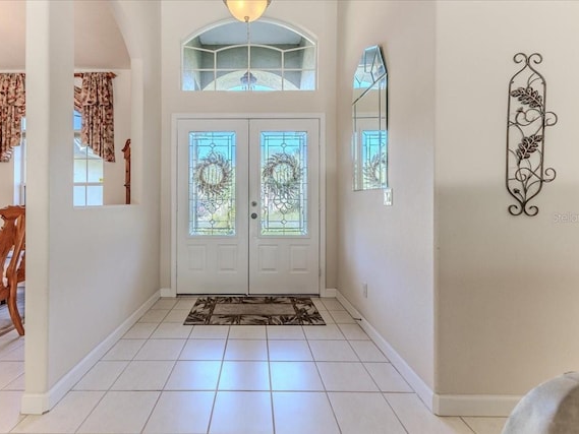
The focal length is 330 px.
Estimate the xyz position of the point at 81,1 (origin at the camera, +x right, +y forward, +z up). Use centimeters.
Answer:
(-200, 308, 208)

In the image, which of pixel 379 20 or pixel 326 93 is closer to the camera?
pixel 379 20

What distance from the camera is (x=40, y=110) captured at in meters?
1.64

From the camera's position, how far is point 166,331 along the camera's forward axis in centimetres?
276

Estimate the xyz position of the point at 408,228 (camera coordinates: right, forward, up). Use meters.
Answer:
(0.72, 2.00, -0.07)

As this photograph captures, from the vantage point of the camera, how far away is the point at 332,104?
393cm

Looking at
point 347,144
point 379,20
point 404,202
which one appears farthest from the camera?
point 347,144

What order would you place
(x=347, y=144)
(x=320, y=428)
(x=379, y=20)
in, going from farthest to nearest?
(x=347, y=144)
(x=379, y=20)
(x=320, y=428)

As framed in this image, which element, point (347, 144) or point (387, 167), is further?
point (347, 144)

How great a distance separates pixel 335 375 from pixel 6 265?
2908mm

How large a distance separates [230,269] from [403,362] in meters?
2.34

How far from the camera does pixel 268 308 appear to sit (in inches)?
136

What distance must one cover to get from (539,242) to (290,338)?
1809 mm

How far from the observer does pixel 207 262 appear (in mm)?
3903

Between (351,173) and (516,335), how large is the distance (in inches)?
77.2

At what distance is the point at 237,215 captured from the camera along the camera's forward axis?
392 cm

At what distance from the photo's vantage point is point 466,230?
1.71 m

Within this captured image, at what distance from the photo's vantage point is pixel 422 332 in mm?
1835

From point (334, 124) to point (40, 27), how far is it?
2.93 metres

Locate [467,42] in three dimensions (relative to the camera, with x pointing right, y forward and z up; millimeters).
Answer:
(895, 1680, 881)

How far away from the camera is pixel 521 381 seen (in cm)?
172

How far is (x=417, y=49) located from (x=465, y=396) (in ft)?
6.19

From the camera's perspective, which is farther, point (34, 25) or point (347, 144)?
point (347, 144)
